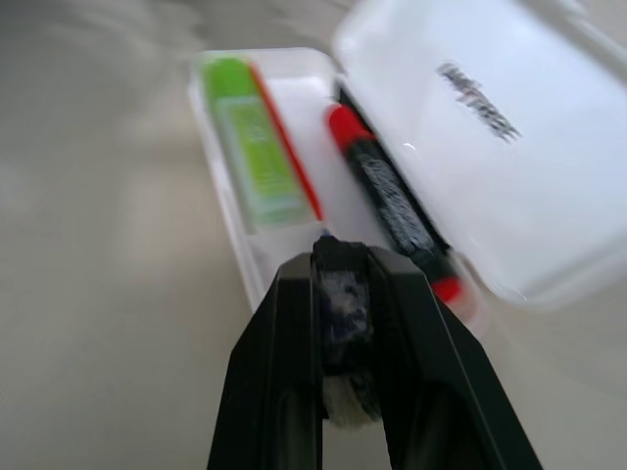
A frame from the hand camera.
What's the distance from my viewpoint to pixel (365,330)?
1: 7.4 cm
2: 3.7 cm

1: 7.4 cm

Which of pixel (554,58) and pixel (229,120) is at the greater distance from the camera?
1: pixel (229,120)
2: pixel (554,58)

1: pixel (229,120)

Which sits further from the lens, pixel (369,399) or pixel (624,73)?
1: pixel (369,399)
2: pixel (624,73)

2: pixel (624,73)

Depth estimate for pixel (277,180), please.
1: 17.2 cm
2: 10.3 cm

1: 17.2 cm

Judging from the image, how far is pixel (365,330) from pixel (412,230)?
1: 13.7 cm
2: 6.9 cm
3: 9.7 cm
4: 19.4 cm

3: 9.7 cm

